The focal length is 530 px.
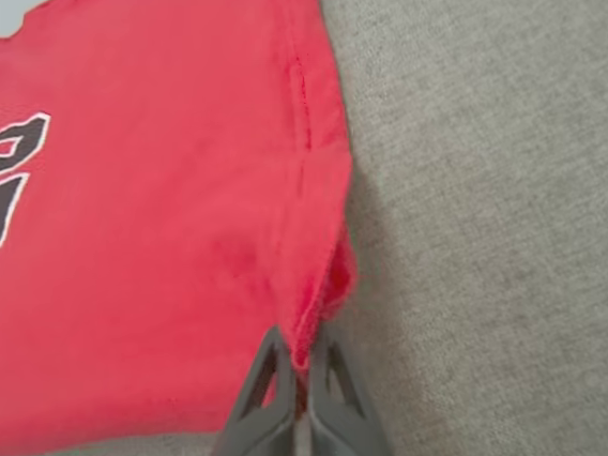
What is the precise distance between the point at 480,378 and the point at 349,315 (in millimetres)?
37

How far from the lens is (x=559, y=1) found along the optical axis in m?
0.160

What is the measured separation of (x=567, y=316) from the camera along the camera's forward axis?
11.9 centimetres

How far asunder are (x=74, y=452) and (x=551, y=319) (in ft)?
0.466

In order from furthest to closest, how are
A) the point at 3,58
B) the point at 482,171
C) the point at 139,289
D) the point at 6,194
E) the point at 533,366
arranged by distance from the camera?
the point at 3,58 > the point at 6,194 > the point at 139,289 > the point at 482,171 > the point at 533,366

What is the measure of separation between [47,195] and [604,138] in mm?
199

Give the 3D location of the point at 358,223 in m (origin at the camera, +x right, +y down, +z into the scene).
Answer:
(0.016, -0.001, 0.153)

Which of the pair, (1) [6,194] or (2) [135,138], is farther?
(1) [6,194]

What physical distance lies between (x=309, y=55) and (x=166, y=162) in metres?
0.063

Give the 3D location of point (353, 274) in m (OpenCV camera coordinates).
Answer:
(0.013, 0.012, 0.137)

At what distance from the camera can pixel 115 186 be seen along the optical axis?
201 millimetres

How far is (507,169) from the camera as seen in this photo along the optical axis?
141mm

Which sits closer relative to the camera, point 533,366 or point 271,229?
point 533,366

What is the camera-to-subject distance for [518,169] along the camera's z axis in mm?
140

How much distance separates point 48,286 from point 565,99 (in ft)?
0.574

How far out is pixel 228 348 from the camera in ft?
0.474

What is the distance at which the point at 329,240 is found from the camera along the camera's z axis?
134 millimetres

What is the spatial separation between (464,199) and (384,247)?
0.97 inches

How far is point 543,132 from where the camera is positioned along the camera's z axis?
142mm

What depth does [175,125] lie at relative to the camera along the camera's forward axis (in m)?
0.204

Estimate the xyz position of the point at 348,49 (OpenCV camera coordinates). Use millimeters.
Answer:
(16, -61, 189)

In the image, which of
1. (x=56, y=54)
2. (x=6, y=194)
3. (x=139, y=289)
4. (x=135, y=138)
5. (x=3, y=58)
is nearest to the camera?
(x=139, y=289)

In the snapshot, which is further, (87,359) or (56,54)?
(56,54)
